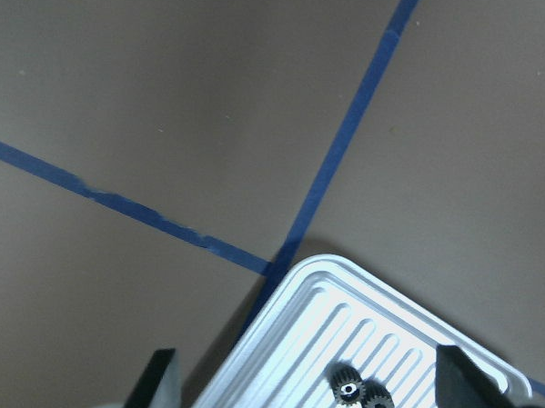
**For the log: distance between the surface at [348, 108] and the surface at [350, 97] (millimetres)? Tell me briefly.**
7 millimetres or so.

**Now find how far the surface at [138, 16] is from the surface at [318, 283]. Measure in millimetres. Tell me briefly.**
My estimate is 192 millimetres.

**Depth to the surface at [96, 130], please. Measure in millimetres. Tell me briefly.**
The depth is 249 millimetres.

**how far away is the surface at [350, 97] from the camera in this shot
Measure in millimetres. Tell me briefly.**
Somewhere near 255 millimetres.

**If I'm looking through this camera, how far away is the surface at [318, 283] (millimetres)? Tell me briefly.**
I'd estimate 272 millimetres.

